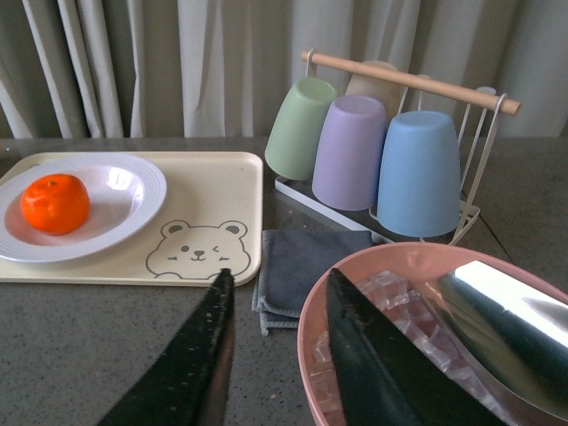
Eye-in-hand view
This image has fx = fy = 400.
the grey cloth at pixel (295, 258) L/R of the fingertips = right
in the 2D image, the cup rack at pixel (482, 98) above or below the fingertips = above
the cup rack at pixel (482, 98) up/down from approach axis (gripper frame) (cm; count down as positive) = 4.0
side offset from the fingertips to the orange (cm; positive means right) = -22.5
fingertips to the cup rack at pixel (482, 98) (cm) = 35.8
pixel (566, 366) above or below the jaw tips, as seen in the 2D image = below
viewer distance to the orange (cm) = 44.5
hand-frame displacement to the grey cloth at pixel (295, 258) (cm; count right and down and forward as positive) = 4.1, 20.3, 25.3
